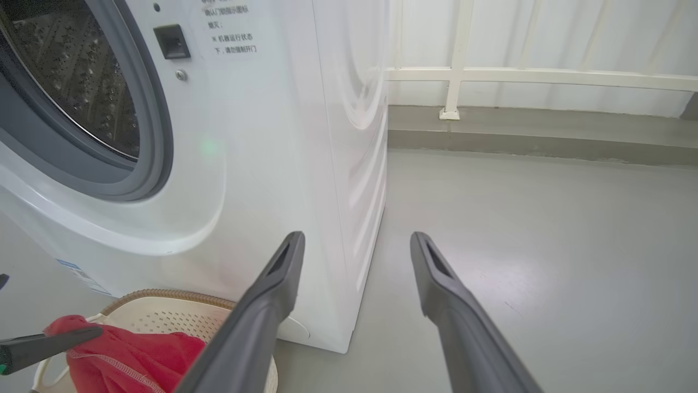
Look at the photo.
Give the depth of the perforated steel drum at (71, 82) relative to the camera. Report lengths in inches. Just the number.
15.4
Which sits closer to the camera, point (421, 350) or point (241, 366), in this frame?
point (241, 366)
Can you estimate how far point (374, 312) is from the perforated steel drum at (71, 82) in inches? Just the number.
24.6
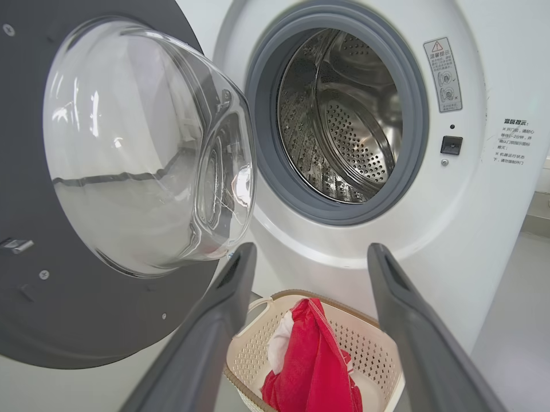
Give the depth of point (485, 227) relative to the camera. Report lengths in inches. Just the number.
12.5
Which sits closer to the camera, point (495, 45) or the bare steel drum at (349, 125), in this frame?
point (495, 45)
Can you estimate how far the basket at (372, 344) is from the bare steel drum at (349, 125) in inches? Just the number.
20.5
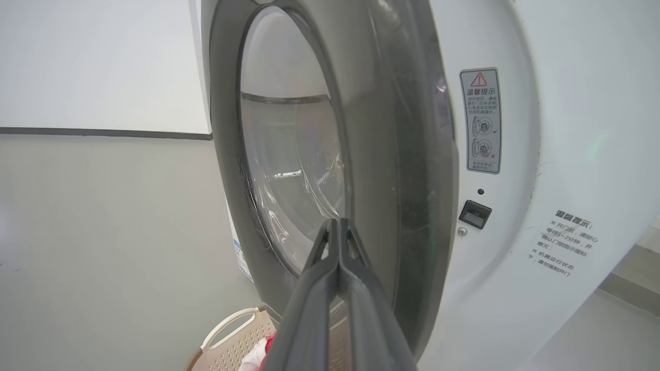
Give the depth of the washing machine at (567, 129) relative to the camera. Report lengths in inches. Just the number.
6.0
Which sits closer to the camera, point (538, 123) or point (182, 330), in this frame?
point (538, 123)
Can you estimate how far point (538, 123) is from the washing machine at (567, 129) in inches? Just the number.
0.7
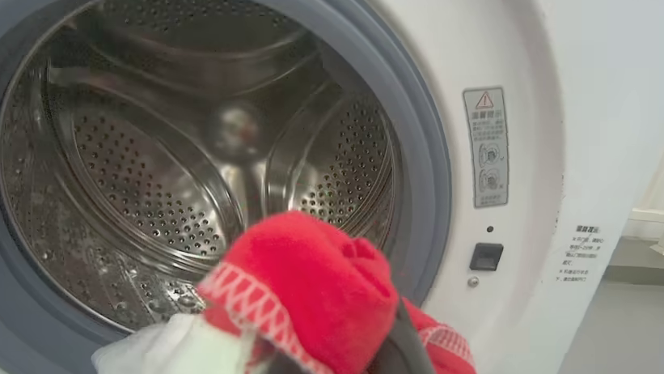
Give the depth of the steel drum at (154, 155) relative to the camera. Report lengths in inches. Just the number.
21.5
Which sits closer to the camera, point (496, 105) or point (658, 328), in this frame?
point (496, 105)
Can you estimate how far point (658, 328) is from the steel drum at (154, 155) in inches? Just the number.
52.8
